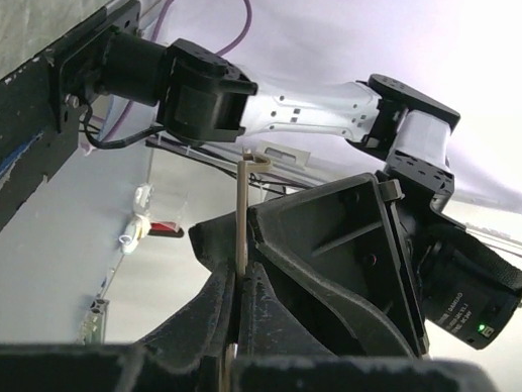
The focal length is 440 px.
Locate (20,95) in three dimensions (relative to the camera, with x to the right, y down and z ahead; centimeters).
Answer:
(-17.7, -7.4, 32.2)

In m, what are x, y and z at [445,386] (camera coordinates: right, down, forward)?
(0.014, 0.014, 0.032)

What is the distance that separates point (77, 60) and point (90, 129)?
118mm

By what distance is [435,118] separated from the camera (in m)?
0.530

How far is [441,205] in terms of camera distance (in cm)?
32.4

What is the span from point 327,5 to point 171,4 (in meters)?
0.241

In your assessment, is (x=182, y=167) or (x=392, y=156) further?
(x=182, y=167)

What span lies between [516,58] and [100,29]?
62.6 cm

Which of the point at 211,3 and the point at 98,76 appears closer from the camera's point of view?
the point at 98,76

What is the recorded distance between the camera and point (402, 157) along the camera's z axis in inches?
14.27

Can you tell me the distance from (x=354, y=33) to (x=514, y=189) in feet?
1.494

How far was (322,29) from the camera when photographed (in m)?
0.685

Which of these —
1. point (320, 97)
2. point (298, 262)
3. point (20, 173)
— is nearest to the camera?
point (298, 262)

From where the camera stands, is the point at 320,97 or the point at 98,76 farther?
the point at 320,97

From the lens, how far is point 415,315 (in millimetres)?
211

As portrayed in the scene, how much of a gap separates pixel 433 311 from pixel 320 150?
0.607m

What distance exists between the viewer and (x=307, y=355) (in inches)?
2.90

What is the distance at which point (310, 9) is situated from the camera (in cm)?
67.2

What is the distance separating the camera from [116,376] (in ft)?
0.106

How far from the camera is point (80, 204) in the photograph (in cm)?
53.4

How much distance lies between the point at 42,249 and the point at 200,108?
21.8cm

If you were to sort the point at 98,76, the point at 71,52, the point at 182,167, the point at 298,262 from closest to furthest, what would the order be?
the point at 298,262 < the point at 71,52 < the point at 98,76 < the point at 182,167

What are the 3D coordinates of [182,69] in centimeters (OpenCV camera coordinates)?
(-7.2, -11.6, 40.6)
